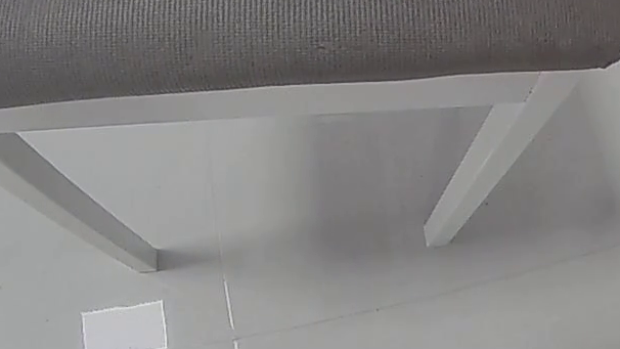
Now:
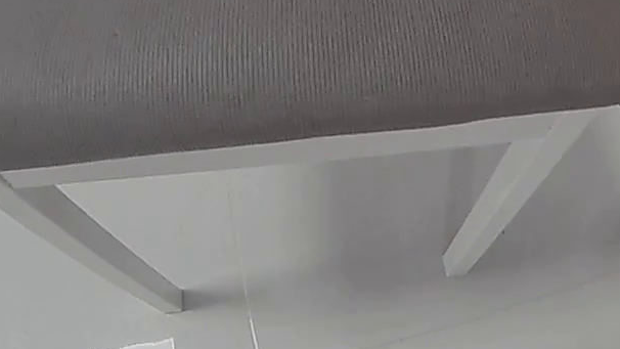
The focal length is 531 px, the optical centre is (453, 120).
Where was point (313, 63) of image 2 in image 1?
[268, 5]
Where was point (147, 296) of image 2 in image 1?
[121, 254]
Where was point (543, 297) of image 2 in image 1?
[525, 272]
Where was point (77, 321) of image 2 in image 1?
[51, 278]
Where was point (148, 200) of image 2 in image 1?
[128, 157]
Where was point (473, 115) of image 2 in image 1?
[439, 68]
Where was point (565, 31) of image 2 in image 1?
out of view
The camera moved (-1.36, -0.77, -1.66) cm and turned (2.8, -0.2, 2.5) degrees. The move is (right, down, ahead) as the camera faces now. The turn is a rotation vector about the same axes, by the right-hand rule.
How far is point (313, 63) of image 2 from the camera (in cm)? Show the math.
Match in image 1: (268, 5)
Lens distortion: too large to triangulate
Depth ≈ 20.7 cm
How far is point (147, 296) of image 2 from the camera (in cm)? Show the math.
Match in image 1: (121, 254)
Lens distortion: too large to triangulate
Depth ≈ 46.1 cm
